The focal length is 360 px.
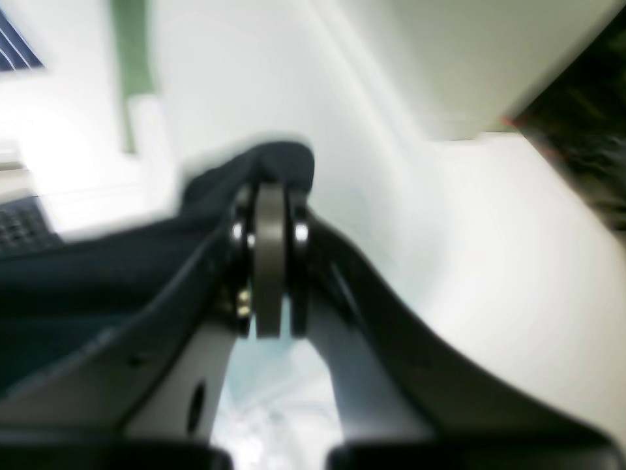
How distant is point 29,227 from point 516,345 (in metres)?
0.815

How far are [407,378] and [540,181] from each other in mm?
927

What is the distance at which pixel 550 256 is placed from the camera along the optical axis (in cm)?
75.6

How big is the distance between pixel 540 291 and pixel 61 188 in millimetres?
862

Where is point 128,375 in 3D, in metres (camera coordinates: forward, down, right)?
(0.051, 0.021, -0.028)

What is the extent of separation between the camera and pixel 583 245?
2.612 ft

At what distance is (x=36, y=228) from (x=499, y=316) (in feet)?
2.544

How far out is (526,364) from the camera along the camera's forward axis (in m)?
0.648

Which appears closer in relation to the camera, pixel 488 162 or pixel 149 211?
pixel 149 211

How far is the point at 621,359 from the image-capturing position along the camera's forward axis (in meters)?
0.715

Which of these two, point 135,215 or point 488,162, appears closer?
point 135,215

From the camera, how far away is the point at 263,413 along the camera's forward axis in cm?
50.3

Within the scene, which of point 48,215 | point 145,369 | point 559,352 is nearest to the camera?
point 145,369

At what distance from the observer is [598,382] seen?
68.0 cm

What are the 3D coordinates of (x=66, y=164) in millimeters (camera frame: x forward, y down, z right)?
(544, -116, -401)

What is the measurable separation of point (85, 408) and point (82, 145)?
0.658 metres

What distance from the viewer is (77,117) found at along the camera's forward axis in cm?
58.6

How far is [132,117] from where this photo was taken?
23.81 inches

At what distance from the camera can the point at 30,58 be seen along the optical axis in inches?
23.91

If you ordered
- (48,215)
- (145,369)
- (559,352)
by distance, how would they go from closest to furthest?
(145,369) < (48,215) < (559,352)

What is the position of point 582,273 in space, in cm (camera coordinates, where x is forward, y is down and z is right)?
(76.7, 7.6, 53.5)

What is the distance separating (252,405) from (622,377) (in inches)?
26.69
